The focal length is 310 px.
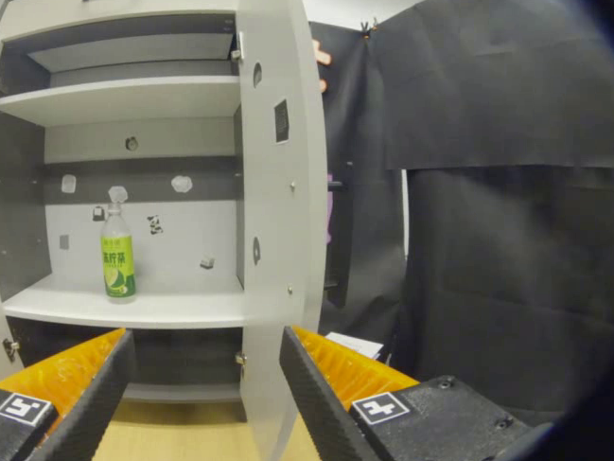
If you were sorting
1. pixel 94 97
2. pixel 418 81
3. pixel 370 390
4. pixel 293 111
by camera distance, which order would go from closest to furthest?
pixel 370 390 < pixel 293 111 < pixel 94 97 < pixel 418 81

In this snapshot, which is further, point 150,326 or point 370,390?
point 150,326

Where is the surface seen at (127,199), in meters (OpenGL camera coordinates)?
(-0.404, 0.080, -0.599)

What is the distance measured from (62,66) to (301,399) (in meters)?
0.820

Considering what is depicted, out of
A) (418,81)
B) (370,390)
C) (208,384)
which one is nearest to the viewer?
(370,390)

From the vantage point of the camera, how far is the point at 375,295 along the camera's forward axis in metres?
1.138

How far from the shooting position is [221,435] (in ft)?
1.664

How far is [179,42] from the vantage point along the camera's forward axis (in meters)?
0.480

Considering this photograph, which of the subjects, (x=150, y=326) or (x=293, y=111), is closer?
(x=293, y=111)

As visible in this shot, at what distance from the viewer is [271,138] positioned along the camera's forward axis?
0.296m

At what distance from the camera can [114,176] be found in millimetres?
580

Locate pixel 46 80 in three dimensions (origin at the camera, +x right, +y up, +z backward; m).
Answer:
(-0.586, 0.421, -0.437)

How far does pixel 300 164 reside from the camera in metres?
0.229

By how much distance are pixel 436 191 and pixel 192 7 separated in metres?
0.847

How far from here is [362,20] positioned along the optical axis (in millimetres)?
1011

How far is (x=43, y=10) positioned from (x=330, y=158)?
0.940 meters

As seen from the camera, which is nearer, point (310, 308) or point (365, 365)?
point (365, 365)

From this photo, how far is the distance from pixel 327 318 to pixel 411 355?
38.3 centimetres

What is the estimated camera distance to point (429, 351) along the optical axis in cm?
93.4

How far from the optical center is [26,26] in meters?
0.236

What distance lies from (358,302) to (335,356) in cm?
104.7

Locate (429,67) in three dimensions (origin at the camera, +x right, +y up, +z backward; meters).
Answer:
(0.471, 0.573, -0.816)

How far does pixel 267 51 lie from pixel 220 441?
2.533ft
